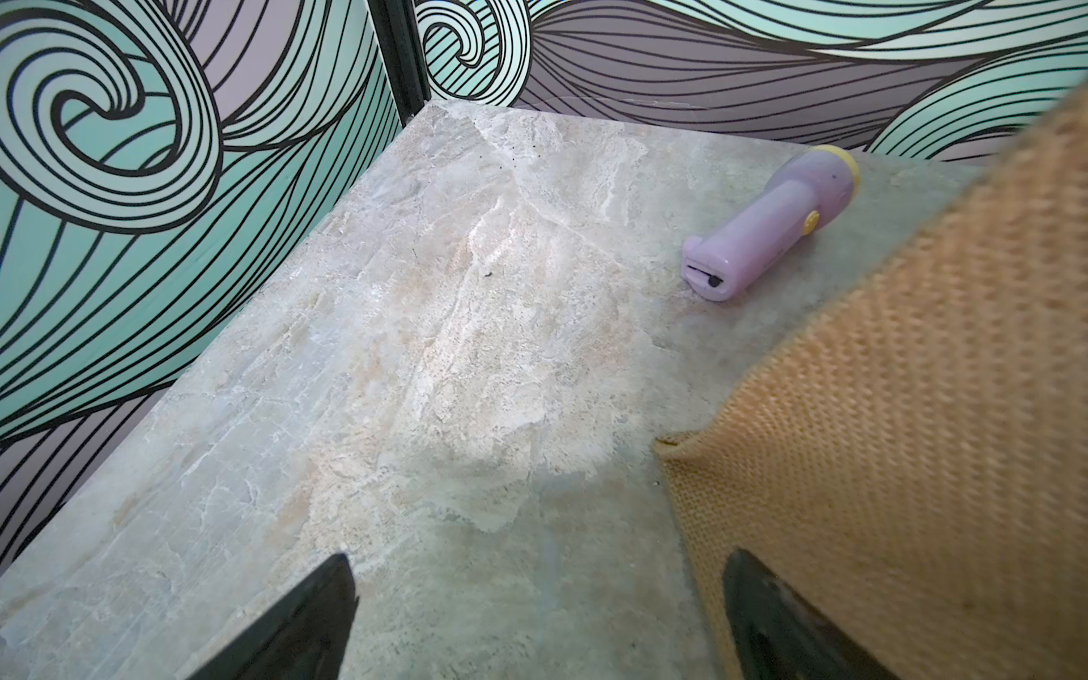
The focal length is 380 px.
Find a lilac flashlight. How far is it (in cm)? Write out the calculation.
Pixel: (810, 190)
Endpoints: (689, 284), (852, 158)
Size in the image = √((852 - 689)² + (284 - 158)²) = 206 px
Actual size ≈ 12.5 cm
Distance from the camera = focal length × actual size / size in the image = 380 × 12.5 / 206 = 23.1 cm
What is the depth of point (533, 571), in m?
0.151
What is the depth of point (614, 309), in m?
0.226
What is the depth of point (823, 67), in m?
0.325
